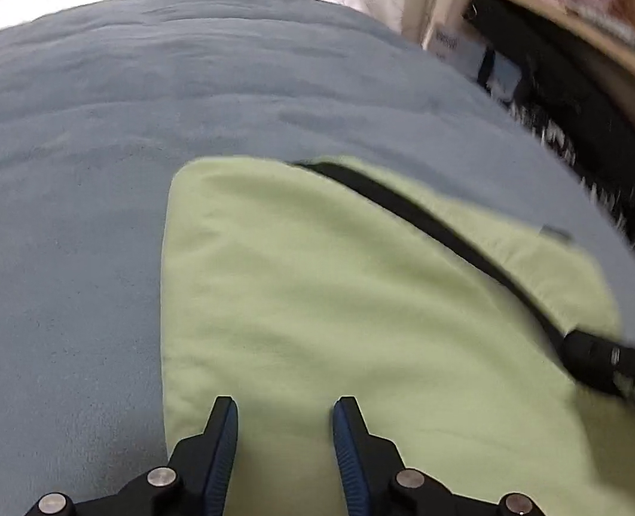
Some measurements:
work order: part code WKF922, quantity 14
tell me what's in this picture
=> a gripper with two black fingers is over a light green piece of fabric with a black strap or cable lying across it, on a blue-grey cloth surface, with some blurry clutter at the top right.
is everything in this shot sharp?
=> no, it's a bit soft overall, and parts such as the right side look blurry.
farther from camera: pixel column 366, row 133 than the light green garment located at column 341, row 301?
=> yes
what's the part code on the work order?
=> the part code is WKF922.
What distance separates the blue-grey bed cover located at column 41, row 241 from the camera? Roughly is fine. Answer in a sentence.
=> From where the picture was taken, the blue-grey bed cover located at column 41, row 241 is about 17 cm away.
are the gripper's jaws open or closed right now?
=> they're open, with a clear gap between the two fingers.
